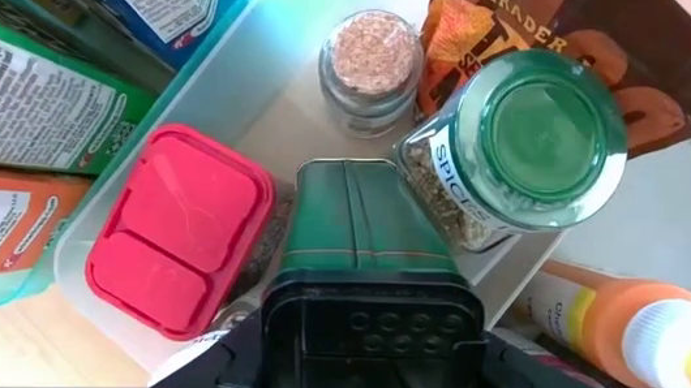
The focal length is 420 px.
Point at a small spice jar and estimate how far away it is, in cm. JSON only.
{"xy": [372, 50], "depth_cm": 15.1}
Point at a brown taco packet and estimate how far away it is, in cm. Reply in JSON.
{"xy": [632, 35], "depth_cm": 9.3}
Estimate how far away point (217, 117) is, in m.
0.18
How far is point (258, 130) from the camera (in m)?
0.22
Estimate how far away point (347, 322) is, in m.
0.06
